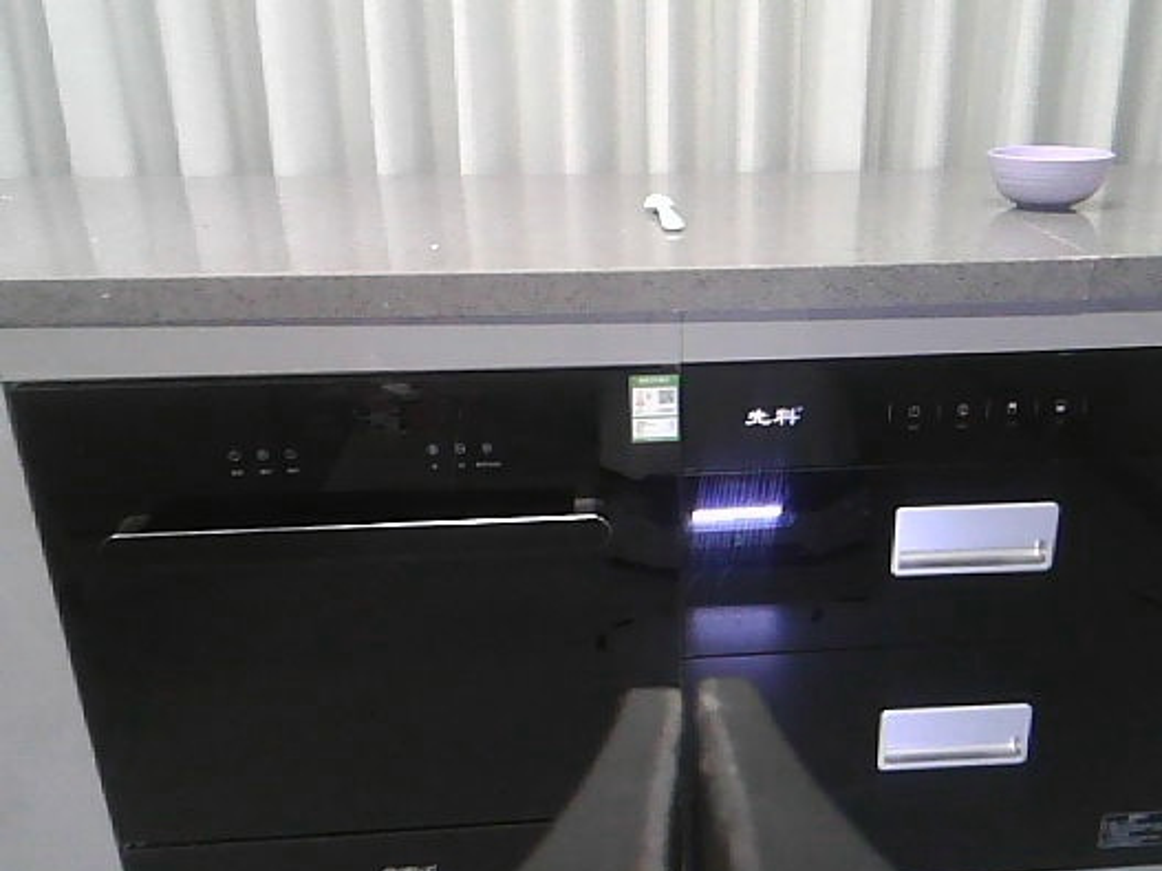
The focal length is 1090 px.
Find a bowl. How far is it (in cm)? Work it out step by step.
Position in the image: (1037, 175)
Endpoints: (993, 178), (1103, 178)
Size in the image = 1103 − 993 = 110 px
True size ≈ 11.1 cm
Depth = focal length × true size ÷ size in the image = 1090 × 11.1 ÷ 110 = 110.0 cm
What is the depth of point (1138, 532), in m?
1.092
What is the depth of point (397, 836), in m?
1.147
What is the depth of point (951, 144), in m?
1.546
